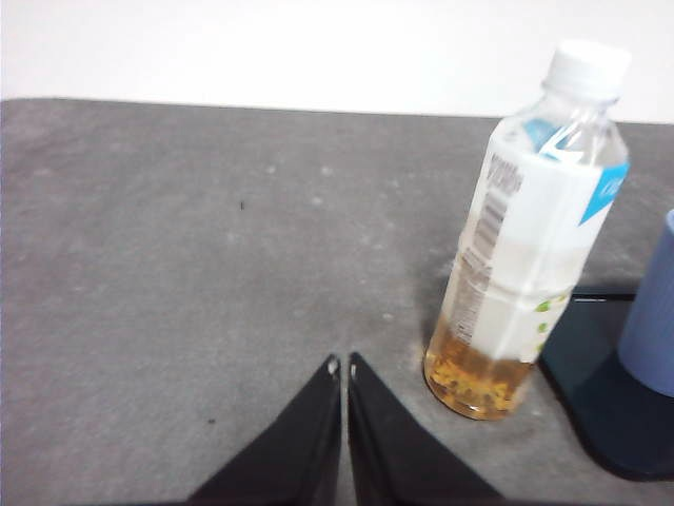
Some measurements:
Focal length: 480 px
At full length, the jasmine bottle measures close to 8.3 inches.
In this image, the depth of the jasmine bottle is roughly 8.7 inches.
